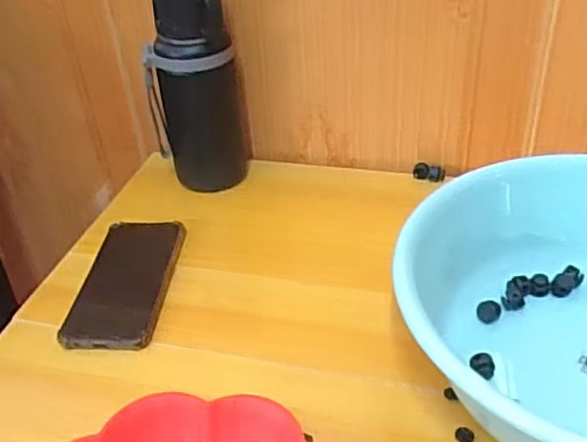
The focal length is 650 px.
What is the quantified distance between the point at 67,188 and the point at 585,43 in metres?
0.688

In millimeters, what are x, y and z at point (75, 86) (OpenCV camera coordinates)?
(-272, -168, 813)

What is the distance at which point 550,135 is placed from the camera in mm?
676

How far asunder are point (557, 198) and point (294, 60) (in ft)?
1.072

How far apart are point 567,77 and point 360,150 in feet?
0.740

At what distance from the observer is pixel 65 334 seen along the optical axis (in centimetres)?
54.6

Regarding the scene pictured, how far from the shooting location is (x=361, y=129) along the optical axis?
73.0cm

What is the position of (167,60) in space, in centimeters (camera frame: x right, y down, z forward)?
(-12.7, -16.1, 65.8)

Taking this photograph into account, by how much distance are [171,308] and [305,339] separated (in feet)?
0.408

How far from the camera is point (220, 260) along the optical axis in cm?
62.0

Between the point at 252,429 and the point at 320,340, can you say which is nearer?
the point at 252,429

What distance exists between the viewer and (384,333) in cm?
52.4

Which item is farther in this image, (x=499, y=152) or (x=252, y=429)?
(x=499, y=152)

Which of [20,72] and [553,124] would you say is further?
[20,72]

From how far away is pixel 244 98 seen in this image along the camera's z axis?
0.743m

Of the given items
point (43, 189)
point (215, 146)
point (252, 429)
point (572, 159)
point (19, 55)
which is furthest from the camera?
point (43, 189)

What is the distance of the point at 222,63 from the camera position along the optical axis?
657 millimetres

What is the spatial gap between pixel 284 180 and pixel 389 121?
0.134 meters

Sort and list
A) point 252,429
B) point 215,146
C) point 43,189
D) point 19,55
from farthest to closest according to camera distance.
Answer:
point 43,189, point 19,55, point 215,146, point 252,429

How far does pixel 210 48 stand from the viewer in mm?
641

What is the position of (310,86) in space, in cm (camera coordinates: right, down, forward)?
(1.8, -14.7, 71.7)

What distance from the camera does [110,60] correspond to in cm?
77.8

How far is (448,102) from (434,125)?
0.030 metres
